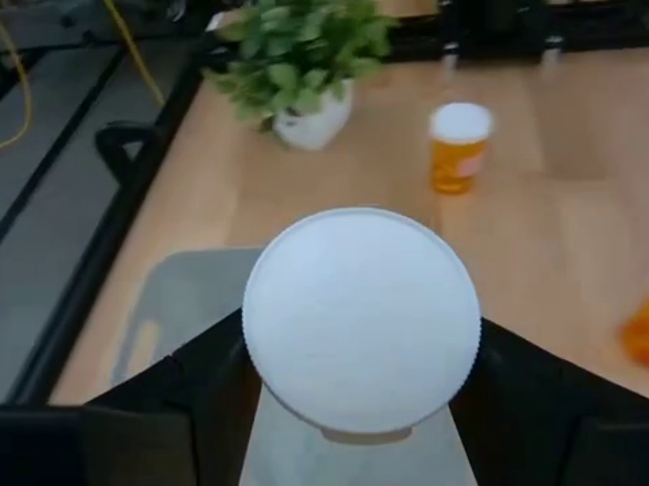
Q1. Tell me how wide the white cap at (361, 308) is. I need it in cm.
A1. 4.4

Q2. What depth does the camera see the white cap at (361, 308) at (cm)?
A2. 8.2

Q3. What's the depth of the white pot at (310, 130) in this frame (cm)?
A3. 40.6

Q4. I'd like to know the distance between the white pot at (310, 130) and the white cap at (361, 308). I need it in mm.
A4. 346

